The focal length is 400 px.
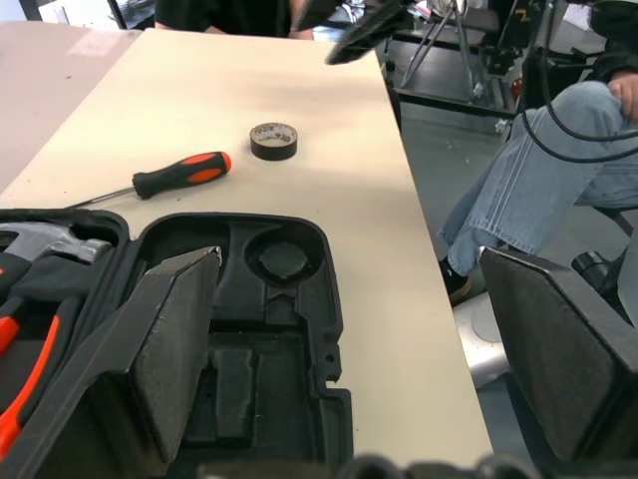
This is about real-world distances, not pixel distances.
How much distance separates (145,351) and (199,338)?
0.027m

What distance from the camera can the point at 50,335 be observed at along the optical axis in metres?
0.223

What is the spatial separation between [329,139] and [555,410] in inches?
16.21

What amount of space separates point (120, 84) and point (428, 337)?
1.648ft

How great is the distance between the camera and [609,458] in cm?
6.2

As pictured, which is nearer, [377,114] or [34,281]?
[34,281]

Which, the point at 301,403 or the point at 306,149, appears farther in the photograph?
the point at 306,149

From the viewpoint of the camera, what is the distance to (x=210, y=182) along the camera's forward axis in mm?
384

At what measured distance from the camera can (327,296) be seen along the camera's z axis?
0.862 ft

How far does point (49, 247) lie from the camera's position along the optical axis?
276mm

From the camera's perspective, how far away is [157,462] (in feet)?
0.226

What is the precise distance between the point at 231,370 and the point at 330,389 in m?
0.056

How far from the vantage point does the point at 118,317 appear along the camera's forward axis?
66 millimetres

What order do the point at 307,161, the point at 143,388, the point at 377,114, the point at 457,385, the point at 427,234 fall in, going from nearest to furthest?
1. the point at 143,388
2. the point at 457,385
3. the point at 427,234
4. the point at 307,161
5. the point at 377,114

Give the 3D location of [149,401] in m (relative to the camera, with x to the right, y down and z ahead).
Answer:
(-0.028, 0.026, 0.063)

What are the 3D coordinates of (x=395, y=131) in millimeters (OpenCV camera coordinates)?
(90, -135, 482)

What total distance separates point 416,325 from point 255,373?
0.392 ft

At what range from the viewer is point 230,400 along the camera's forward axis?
21.0cm

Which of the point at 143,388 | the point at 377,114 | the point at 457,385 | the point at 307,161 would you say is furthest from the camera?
the point at 377,114

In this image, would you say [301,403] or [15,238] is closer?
[301,403]

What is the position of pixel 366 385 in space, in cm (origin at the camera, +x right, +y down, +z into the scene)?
(2.8, 9.0, 24.6)

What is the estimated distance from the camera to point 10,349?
224 millimetres

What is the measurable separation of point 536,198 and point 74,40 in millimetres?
919
